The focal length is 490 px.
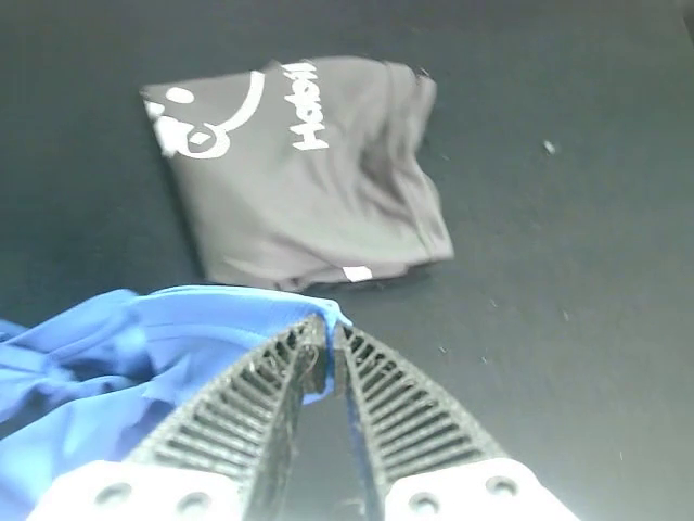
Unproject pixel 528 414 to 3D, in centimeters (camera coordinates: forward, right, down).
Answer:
(34.8, 11.8, 10.9)

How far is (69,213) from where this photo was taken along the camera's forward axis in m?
0.323

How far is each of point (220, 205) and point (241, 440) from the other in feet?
0.773

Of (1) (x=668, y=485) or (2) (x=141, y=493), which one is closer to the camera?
(2) (x=141, y=493)

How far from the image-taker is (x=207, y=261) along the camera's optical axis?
0.315m

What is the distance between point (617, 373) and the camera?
366 mm

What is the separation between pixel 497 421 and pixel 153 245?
0.868ft

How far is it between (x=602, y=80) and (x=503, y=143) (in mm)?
117

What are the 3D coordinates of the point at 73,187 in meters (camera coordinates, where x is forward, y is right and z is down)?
(0.327, -0.192, -0.049)

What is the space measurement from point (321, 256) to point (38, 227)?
0.184 meters

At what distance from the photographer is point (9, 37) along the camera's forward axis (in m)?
0.340

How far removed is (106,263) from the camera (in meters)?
0.320

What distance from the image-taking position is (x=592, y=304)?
14.79 inches

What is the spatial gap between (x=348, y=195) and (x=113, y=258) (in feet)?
0.524

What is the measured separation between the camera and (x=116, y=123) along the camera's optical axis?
0.341 meters

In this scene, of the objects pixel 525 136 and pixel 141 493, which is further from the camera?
pixel 525 136

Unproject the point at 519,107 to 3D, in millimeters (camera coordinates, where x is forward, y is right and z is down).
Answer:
(404, 130, -126)

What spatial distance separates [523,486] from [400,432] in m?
0.023

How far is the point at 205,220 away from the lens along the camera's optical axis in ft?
1.007

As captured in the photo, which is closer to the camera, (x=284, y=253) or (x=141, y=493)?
(x=141, y=493)

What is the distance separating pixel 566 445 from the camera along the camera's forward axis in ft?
1.142
